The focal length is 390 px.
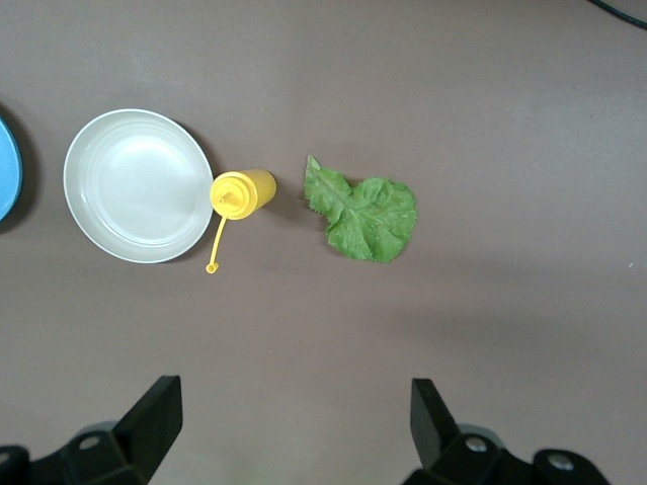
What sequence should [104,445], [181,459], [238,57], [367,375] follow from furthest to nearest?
[181,459] > [367,375] > [238,57] > [104,445]

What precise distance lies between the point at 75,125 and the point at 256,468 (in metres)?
0.57

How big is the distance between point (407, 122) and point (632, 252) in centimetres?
35.0

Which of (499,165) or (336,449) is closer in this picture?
(499,165)

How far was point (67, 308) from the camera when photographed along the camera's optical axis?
1.876 feet

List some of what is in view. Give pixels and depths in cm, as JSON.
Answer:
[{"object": "green lettuce leaf", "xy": [364, 216], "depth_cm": 51.5}, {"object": "yellow squeeze bottle", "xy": [241, 192], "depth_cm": 37.4}, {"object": "beige plate", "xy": [136, 184], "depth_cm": 52.2}]

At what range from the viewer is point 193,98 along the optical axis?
1.644 feet

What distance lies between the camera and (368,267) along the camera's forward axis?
539 mm

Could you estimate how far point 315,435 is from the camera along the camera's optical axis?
1.970 ft

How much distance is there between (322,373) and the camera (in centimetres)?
57.7

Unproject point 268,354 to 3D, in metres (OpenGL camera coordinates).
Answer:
(-0.080, -0.165, -0.574)

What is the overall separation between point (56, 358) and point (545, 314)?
2.367ft

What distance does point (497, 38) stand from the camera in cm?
47.1

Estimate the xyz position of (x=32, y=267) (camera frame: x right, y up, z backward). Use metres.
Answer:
(-0.418, -0.036, -0.561)

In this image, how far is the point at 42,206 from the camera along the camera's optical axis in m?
0.54

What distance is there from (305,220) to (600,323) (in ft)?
1.44

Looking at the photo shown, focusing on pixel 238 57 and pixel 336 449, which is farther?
pixel 336 449

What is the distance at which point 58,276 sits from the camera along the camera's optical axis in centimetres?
56.2
